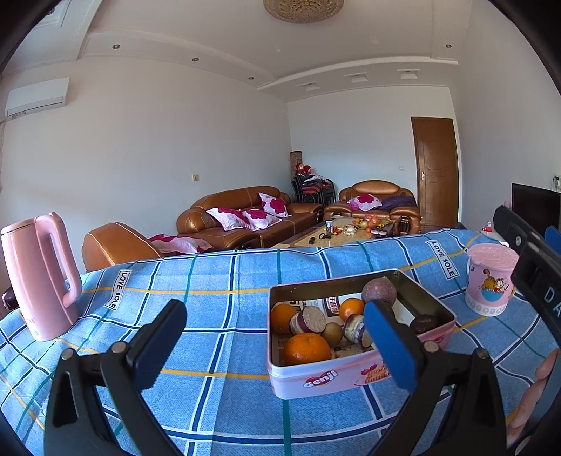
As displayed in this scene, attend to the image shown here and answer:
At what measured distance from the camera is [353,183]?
3.939 m

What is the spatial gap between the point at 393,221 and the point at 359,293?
2.205 meters

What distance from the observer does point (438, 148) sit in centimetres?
287.8

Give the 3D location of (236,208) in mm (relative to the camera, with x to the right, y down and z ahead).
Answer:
(-495, -419, 2772)

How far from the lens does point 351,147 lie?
3.767 meters

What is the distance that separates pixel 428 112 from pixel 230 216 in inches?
159.88

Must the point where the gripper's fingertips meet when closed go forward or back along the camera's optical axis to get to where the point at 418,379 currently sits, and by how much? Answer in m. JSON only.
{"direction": "back", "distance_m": 0.081}

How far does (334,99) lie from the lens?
362.7cm

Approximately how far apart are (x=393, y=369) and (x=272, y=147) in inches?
165.85

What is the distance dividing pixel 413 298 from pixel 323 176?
428.5cm

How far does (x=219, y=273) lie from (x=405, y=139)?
429.4cm

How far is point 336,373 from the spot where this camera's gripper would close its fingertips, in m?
0.095

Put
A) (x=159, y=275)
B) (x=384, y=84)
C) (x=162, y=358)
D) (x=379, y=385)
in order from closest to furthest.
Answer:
(x=162, y=358) → (x=379, y=385) → (x=159, y=275) → (x=384, y=84)

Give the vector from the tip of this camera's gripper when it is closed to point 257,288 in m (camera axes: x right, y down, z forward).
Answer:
(-0.026, 0.042, 0.202)

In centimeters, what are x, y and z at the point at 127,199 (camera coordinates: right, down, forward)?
(-157.1, -43.3, 189.0)

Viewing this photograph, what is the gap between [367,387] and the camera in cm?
15.6

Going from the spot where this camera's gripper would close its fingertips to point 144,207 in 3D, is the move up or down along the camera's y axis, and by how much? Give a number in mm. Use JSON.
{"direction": "up", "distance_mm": 404}

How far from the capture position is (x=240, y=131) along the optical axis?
3.167m

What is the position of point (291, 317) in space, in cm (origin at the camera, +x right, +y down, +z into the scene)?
(2.0, 9.2, 24.4)

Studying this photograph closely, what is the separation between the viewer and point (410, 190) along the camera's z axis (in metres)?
3.386

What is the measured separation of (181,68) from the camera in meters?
2.072

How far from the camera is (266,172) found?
376.2 cm

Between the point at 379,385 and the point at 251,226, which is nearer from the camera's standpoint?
the point at 379,385

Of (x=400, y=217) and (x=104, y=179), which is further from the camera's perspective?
(x=400, y=217)

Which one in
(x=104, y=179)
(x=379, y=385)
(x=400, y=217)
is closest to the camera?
(x=379, y=385)

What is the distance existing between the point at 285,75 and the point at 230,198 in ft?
8.139

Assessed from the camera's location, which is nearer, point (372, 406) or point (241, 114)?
point (372, 406)
